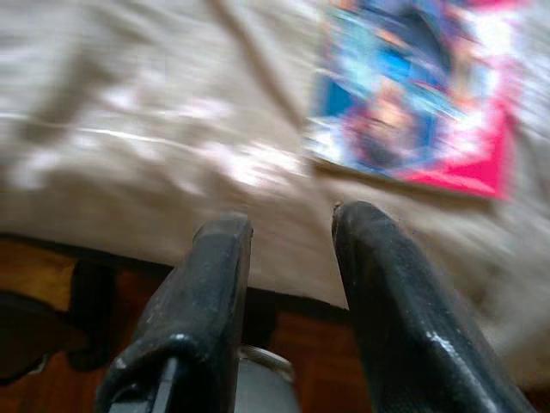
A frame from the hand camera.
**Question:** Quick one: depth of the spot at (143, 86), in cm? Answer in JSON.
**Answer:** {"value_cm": 24.9}

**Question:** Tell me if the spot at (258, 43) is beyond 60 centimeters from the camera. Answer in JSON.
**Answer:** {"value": false}

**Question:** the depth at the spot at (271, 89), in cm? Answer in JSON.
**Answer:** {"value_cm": 25.3}

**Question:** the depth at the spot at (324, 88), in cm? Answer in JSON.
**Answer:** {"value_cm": 25.2}

